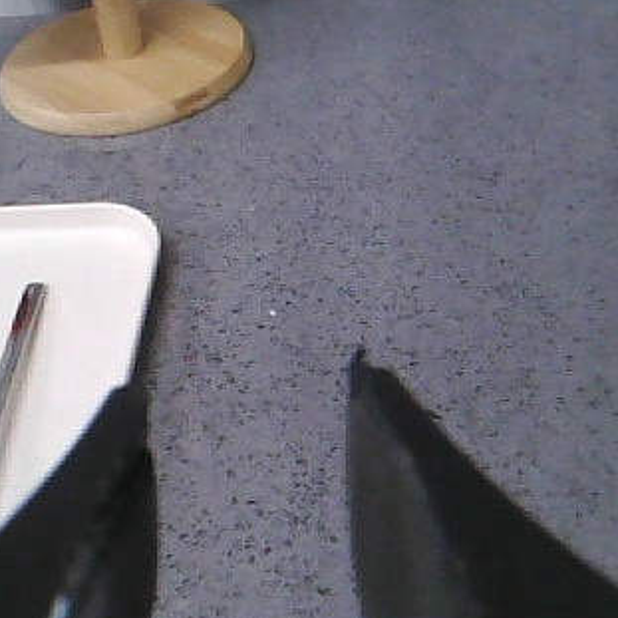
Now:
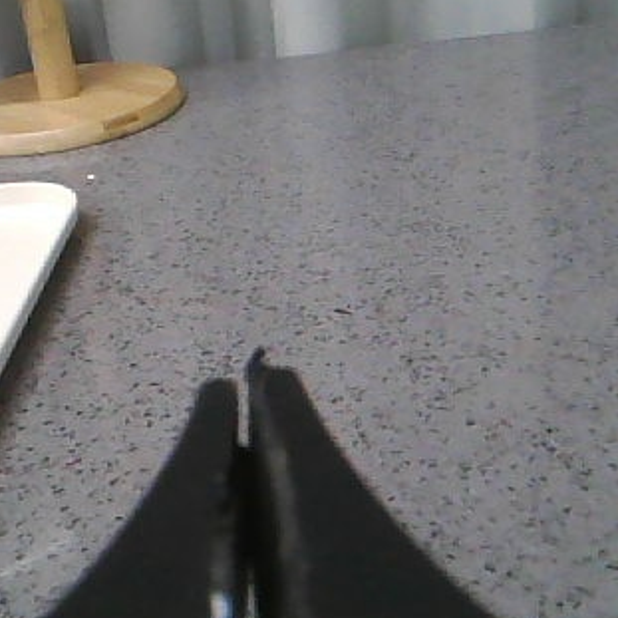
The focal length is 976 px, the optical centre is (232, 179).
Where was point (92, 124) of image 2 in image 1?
[162, 104]
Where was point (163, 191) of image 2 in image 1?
[241, 208]
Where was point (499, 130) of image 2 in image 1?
[588, 140]
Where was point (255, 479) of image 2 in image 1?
on the gripper
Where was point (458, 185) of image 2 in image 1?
[545, 228]
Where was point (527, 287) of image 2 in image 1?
out of view
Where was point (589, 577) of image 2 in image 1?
out of view
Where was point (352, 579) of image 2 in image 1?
on the gripper
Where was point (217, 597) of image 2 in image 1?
on the gripper
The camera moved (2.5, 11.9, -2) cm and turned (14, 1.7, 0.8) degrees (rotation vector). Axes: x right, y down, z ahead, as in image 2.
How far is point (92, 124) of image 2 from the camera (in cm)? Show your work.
Same point in image 1: (162, 104)
Lens distortion: small
Corrected for the turn = (162, 104) rotated by (-14, -1.7, -0.8) degrees = (132, 346)
Shift in y = 346 − 124 = 222 px
Pixels from centre = 346 − 179 = 167 px
Depth = (focal length × move down − pixels from centre × move ahead) / shift = (976 × 11.9 − 167 × (-2)) / 222 = (11614.4 − (-334)) / 222 = 11948.4 / 222 = 53.8 cm
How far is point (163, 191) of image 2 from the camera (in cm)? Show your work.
Same point in image 1: (241, 208)
Lens distortion: small
Corrected for the turn = (241, 208) rotated by (-14, -1.7, -0.8) degrees = (214, 453)
Shift in y = 453 − 191 = 262 px
Pixels from centre = 453 − 179 = 274 px
Depth = (focal length × move down − pixels from centre × move ahead) / shift = (976 × 11.9 − 274 × (-2)) / 262 = (11614.4 − (-548)) / 262 = 12162.4 / 262 = 46.4 cm
